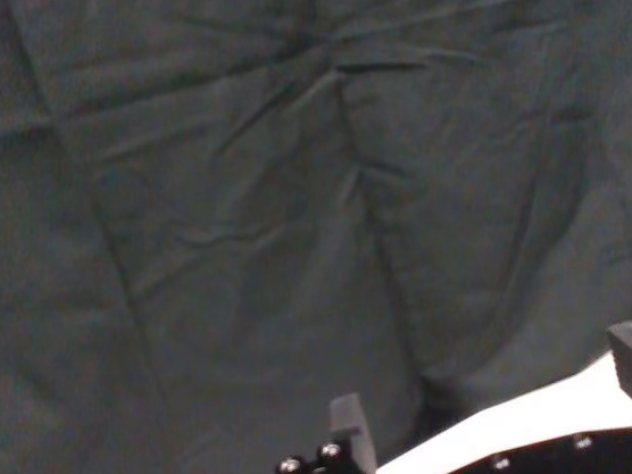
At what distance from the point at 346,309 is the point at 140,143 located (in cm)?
16.6

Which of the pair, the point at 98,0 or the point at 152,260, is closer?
the point at 98,0

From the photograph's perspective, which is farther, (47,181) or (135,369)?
(135,369)

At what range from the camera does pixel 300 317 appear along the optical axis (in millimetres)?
416

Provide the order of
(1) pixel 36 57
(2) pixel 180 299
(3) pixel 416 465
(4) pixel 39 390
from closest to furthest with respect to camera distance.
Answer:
(1) pixel 36 57 → (4) pixel 39 390 → (2) pixel 180 299 → (3) pixel 416 465

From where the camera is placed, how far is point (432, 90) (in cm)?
43.9

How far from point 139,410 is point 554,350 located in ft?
0.949

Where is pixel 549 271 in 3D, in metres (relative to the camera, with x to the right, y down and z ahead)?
(0.165, 0.024, 0.481)

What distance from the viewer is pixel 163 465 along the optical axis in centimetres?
38.3

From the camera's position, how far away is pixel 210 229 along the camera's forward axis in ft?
1.241

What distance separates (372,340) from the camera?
1.475 feet

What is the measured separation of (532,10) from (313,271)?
22.7 centimetres

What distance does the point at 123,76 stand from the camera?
1.126 ft

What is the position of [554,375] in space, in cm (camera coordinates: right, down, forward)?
(17.0, 9.9, 48.4)

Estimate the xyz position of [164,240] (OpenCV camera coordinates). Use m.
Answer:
(-0.080, 0.002, 0.365)

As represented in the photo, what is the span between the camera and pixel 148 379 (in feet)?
1.217

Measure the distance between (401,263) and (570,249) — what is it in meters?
0.126

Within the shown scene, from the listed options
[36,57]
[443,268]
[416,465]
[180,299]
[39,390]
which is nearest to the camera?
[36,57]

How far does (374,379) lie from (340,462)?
0.975 ft

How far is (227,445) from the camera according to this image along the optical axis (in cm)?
40.0

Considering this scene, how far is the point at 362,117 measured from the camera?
431 millimetres

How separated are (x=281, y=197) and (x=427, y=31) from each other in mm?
141
